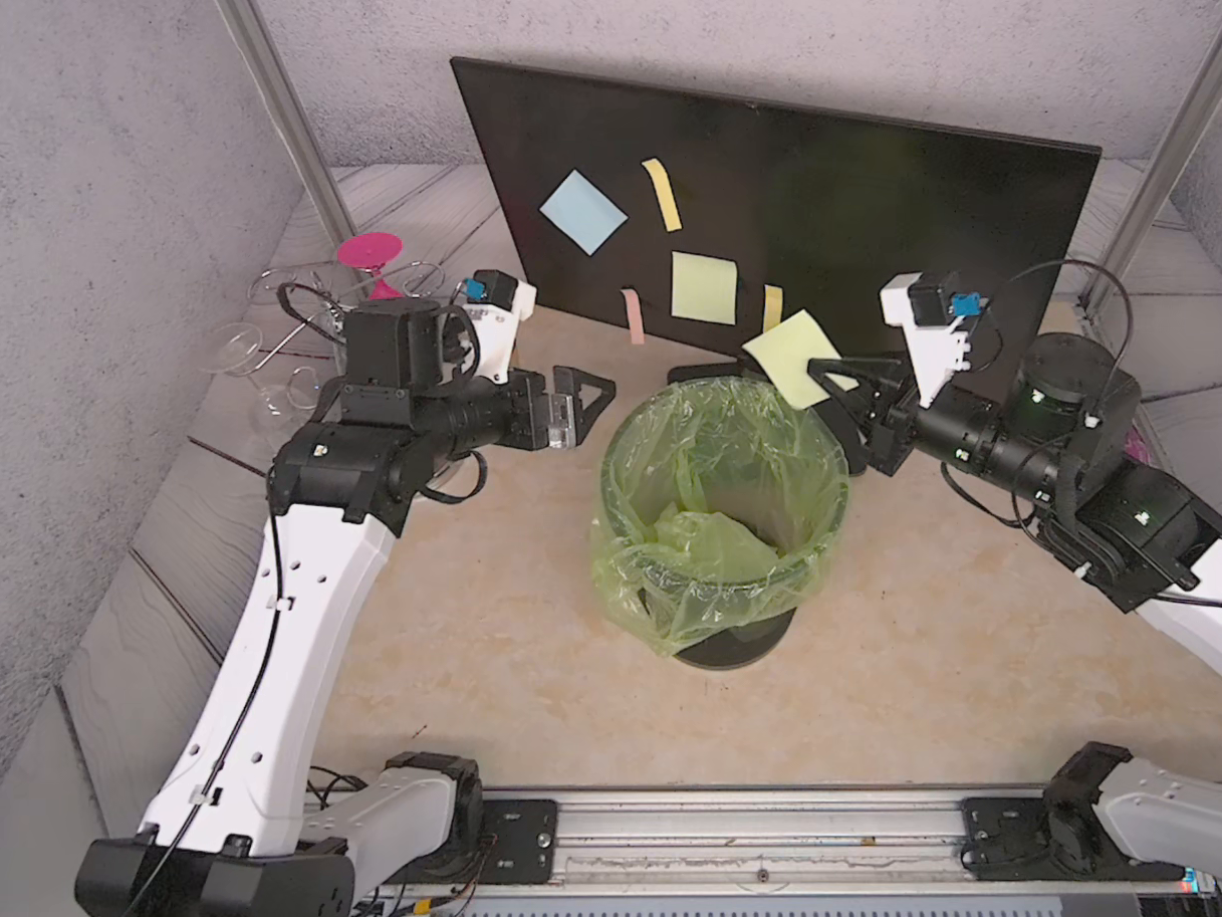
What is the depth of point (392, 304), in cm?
55.5
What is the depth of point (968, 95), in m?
1.00
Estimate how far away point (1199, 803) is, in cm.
56.6
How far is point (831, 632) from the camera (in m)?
0.89
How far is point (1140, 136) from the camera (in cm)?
104.3
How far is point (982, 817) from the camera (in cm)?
75.3
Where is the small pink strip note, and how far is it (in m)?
(636, 321), 0.932 m
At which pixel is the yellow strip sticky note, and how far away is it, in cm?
(671, 214), 77.2 cm
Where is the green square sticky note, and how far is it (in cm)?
(704, 287), 82.9 cm
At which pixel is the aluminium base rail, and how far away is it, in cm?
(540, 843), 74.0 cm
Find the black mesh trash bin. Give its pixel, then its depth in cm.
(720, 497), 88.4 cm
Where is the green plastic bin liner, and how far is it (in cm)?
(723, 496), 88.3 cm
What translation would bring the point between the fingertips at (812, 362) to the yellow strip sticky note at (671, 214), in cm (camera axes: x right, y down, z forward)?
-12.1, -14.9, 14.8
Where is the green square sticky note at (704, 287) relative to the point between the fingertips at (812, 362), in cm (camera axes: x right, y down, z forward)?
-8.7, -8.0, 20.4
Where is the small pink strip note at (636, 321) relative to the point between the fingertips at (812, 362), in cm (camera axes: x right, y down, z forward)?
-16.9, -4.7, 30.7
